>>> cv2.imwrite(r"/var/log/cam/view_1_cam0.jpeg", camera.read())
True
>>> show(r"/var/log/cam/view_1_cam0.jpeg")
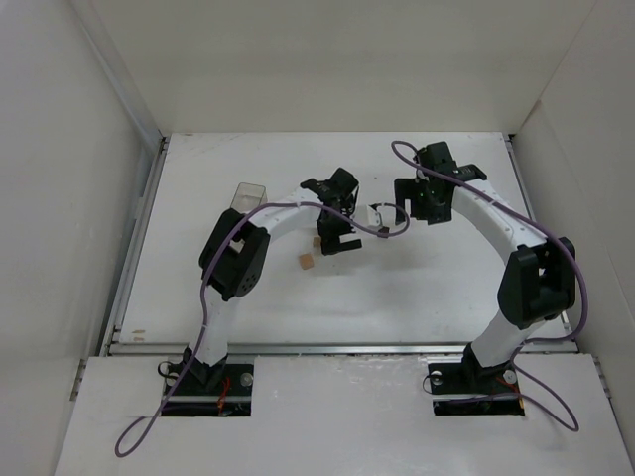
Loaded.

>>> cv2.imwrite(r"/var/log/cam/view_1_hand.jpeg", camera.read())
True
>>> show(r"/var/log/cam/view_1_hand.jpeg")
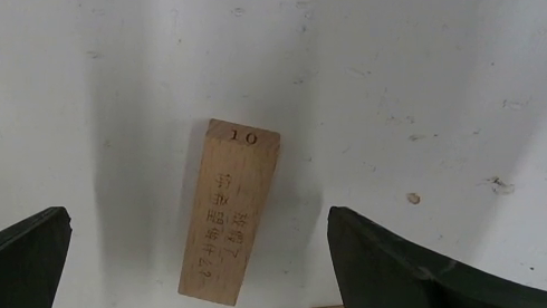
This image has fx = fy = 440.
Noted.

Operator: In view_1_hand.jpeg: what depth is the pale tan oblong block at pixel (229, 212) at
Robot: Approximately 0.153 m.
